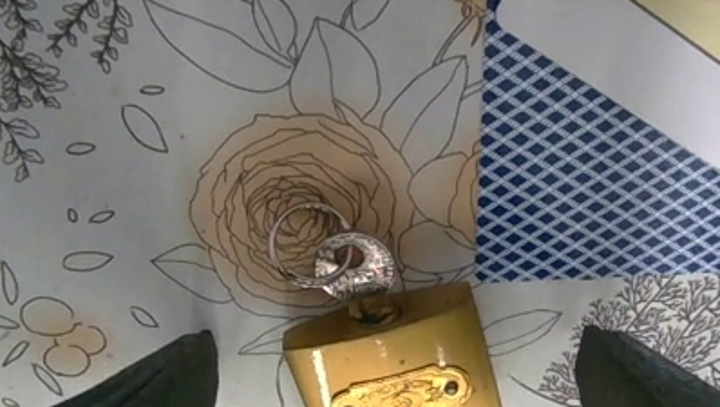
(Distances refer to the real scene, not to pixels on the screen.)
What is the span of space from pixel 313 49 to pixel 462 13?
0.03 m

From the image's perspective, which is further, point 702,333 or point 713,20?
point 702,333

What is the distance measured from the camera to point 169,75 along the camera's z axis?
132 mm

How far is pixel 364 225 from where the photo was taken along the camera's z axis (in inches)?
5.67

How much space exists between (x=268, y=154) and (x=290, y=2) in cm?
2.6

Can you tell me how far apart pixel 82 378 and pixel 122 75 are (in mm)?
61

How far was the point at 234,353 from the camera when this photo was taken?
15.3 centimetres

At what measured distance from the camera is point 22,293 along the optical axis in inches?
5.72

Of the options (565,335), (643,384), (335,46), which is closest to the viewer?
(643,384)

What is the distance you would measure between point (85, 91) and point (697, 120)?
0.11 m

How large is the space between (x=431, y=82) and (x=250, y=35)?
1.22 inches

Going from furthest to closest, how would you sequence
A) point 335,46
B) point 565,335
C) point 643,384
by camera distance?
point 565,335 → point 335,46 → point 643,384

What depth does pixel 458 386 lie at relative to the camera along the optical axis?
14.3 centimetres

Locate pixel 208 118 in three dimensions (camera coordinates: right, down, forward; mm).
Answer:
(-25, -14, 135)

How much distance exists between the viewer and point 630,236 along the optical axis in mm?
148

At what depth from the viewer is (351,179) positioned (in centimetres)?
14.0

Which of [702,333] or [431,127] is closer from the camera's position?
[431,127]

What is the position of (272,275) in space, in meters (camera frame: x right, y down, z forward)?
(-0.016, 0.014, 0.147)

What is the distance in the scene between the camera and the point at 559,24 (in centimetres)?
13.1

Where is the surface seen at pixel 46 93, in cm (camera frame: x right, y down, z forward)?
(-5.1, -1.8, 13.2)

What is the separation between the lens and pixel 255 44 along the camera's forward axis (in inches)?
5.13

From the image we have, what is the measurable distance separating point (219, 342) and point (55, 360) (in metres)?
0.03

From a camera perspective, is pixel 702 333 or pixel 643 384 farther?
pixel 702 333
